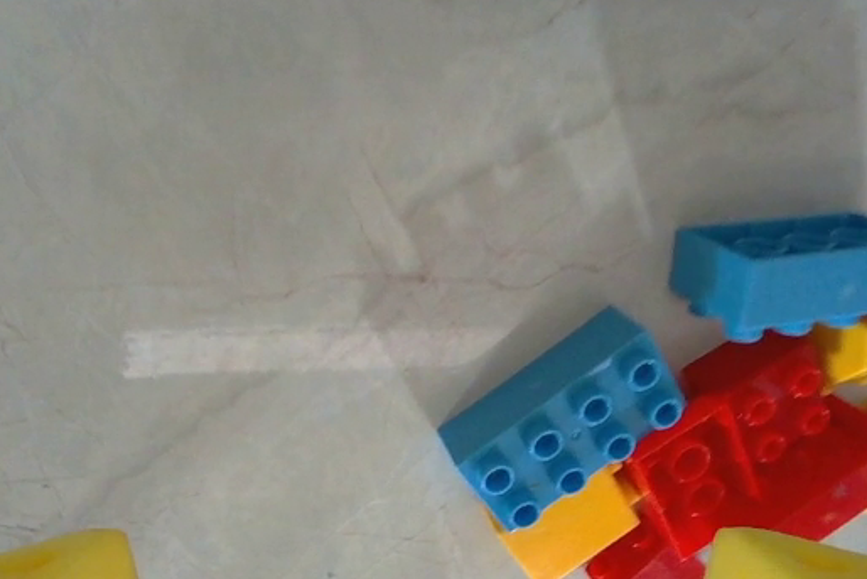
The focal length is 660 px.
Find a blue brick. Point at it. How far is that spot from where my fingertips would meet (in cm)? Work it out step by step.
Where the fingertips would meet: pixel (421, 565), depth ≈ 9.3 cm
Blue brick: pixel (570, 414), depth ≈ 18.0 cm
Ahead = object depth - fingertip depth = 18.0 - 9.3 = 8.7 cm
Right of the fingertips ≈ 4.1 cm
Down from the fingertips ≈ -0.8 cm
Distance = √(ahead² + right² + down²) = √(8.7² + 4.1² + (-0.8)²) = 9.7 cm
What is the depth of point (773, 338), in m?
0.199
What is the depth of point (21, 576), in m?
0.074
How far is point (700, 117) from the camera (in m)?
0.178
